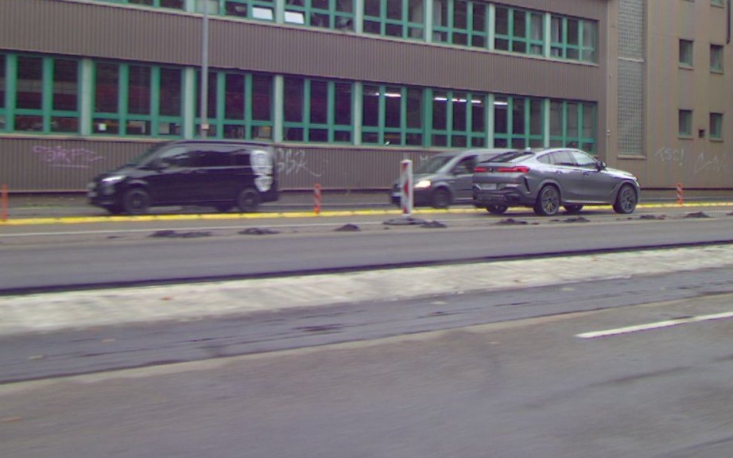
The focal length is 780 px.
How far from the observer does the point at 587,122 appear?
39938 millimetres

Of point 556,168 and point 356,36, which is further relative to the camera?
point 356,36

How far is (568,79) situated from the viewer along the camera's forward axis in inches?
1497

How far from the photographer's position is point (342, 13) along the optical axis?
3070 centimetres

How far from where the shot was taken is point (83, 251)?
30.5 feet

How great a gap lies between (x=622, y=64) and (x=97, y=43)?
2711cm

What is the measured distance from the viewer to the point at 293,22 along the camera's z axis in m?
29.2

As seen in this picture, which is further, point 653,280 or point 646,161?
point 646,161

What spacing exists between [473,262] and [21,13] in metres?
19.1

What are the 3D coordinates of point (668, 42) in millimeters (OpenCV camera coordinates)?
(16136, -9625, 42298)

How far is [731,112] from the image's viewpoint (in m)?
45.9

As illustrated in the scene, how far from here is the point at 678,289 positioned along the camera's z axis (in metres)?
8.93

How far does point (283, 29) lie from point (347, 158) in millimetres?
5507

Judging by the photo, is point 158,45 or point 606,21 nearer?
point 158,45

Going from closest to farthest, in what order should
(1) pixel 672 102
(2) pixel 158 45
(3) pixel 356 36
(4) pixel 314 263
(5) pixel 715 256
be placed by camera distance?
(4) pixel 314 263 → (5) pixel 715 256 → (2) pixel 158 45 → (3) pixel 356 36 → (1) pixel 672 102

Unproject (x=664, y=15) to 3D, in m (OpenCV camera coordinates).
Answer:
(15.84, -10.95, 41.91)

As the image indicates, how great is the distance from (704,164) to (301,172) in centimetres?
2600

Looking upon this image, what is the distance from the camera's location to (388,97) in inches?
1568

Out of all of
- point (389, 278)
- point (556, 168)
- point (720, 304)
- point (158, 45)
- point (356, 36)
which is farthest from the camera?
point (356, 36)

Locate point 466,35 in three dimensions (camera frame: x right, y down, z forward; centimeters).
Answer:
(440, -825, 3436)

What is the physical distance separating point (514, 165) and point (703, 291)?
10.4 meters

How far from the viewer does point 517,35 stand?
142 feet

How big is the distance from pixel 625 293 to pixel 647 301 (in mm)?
517
